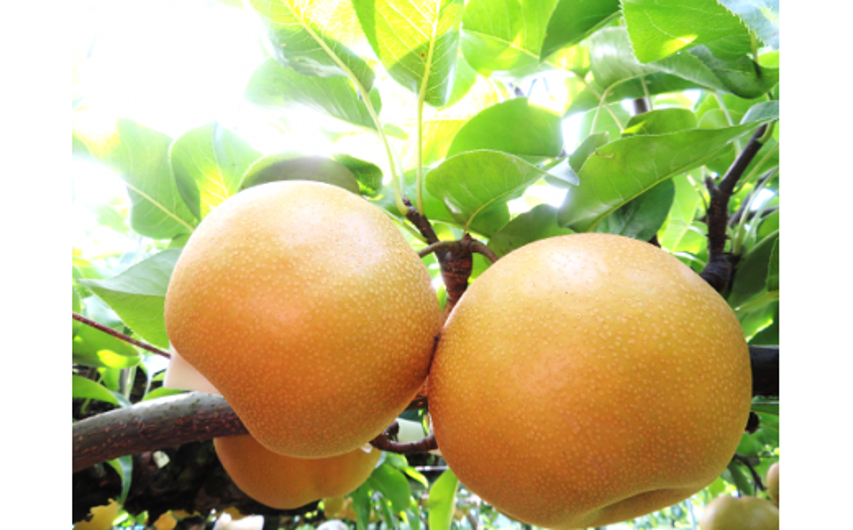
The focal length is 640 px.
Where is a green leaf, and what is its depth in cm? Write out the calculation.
Location: (638, 169)
Endpoints: (560, 212), (770, 118)
Apparent size = √((770 − 560)² + (212 − 118)²) = 230 px
Actual size ≈ 8.5 cm
Depth = focal length × actual size / apparent size = 640 × 8.5 / 230 = 23.7 cm
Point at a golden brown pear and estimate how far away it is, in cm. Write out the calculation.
Location: (304, 315)
Endpoints: (218, 207), (386, 424)
Apparent size = √((386 − 218)² + (424 − 207)²) = 274 px
Actual size ≈ 8.5 cm
Depth = focal length × actual size / apparent size = 640 × 8.5 / 274 = 19.9 cm
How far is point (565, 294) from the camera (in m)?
0.192
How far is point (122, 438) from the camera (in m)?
0.314
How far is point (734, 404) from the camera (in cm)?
19.0
